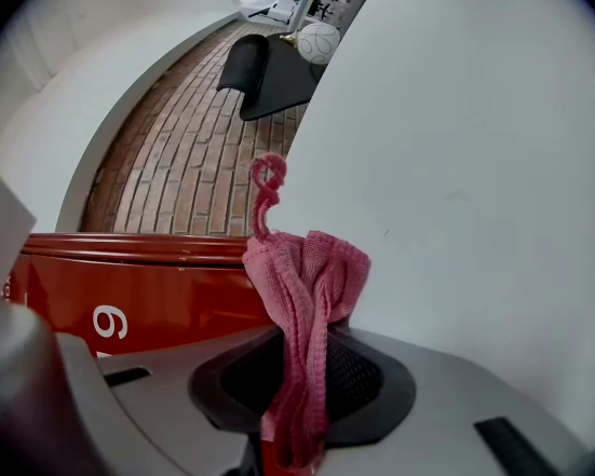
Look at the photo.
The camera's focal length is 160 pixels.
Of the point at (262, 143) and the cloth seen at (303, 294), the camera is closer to the cloth seen at (303, 294).
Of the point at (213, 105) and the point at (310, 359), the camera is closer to the point at (310, 359).
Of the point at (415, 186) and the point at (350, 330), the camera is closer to the point at (415, 186).
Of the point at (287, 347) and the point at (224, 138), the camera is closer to the point at (287, 347).
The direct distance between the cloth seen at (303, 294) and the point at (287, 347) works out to thirty-five millimetres.
